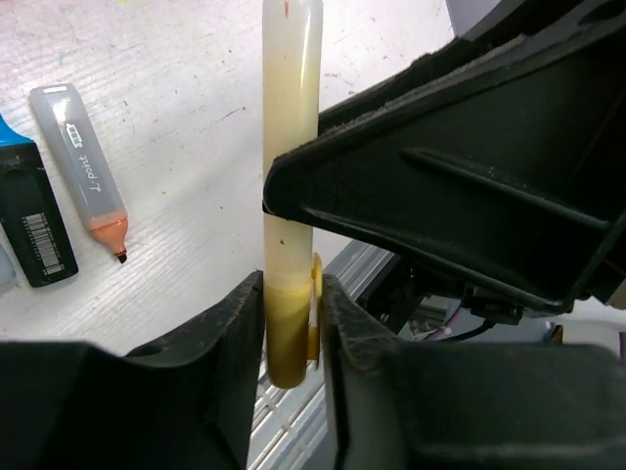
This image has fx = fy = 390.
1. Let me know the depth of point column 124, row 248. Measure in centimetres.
23.1 centimetres.
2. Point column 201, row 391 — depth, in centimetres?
6.4 centimetres.
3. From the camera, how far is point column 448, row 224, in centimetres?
9.8 centimetres.
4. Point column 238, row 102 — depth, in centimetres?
28.6 centimetres.
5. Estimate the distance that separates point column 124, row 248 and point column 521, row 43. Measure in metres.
0.221 metres.
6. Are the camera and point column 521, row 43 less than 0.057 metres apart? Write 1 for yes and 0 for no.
0
